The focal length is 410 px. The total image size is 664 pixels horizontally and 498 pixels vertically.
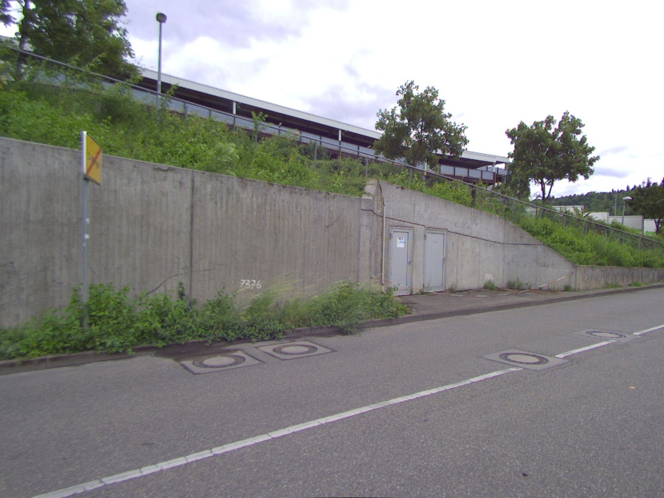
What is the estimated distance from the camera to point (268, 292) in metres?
7.94

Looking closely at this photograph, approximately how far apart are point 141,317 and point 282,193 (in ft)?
12.4

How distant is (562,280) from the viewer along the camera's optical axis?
49.7 ft

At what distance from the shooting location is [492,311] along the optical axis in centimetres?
1056

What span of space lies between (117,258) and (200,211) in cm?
165

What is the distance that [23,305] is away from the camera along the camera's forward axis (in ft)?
21.6

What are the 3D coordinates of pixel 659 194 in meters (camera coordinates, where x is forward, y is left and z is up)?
(30.65, -25.63, 4.15)

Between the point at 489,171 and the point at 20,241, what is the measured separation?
60566 millimetres

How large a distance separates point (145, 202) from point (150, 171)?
1.77 feet

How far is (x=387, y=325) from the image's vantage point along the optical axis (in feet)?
28.5

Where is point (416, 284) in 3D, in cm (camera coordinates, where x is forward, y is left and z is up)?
(1279, -269, -106)

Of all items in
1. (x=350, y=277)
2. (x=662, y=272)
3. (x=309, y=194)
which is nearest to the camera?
(x=309, y=194)

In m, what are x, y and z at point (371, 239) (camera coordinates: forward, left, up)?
(10.98, -1.06, 0.25)

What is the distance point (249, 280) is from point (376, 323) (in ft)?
9.28

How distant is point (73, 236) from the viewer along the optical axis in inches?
273

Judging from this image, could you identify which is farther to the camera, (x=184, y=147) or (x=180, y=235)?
(x=184, y=147)

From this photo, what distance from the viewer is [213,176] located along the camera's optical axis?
8.12 metres

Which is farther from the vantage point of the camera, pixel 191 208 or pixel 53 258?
pixel 191 208

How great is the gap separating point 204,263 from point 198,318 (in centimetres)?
145

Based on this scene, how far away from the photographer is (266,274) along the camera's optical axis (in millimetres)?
8797

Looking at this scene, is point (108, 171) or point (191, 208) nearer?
point (108, 171)

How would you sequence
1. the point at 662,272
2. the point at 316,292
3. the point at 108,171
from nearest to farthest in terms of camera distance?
the point at 108,171 → the point at 316,292 → the point at 662,272

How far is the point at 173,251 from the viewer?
307 inches
